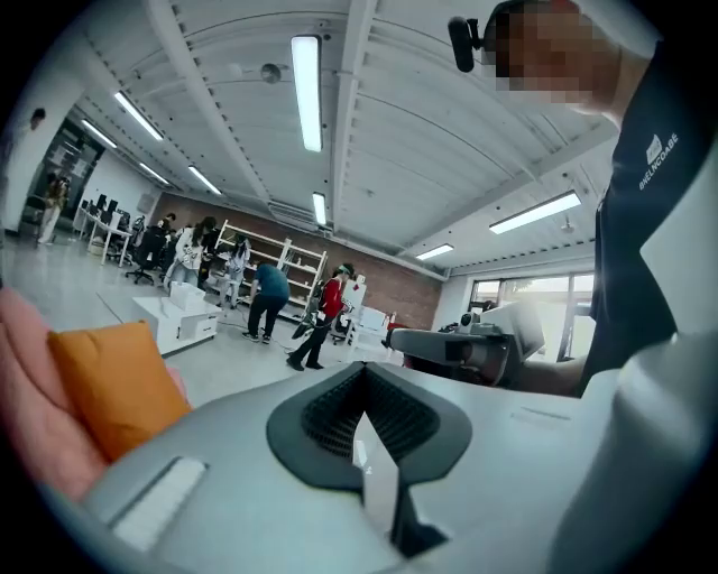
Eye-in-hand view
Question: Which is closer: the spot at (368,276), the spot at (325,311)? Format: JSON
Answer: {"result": "spot at (325,311)"}

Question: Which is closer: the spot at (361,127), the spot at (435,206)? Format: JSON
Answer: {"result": "spot at (361,127)"}

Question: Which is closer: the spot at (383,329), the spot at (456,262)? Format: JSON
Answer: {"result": "spot at (383,329)"}

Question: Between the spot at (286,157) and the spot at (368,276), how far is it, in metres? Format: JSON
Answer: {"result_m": 3.44}

